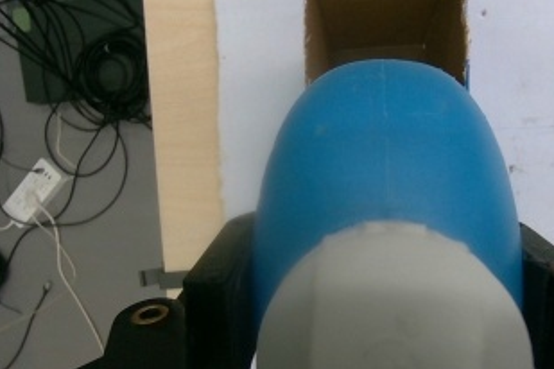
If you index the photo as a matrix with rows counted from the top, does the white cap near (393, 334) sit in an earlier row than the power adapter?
no
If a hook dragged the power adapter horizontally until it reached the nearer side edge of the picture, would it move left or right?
left
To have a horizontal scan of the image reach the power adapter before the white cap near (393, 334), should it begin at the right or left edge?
left
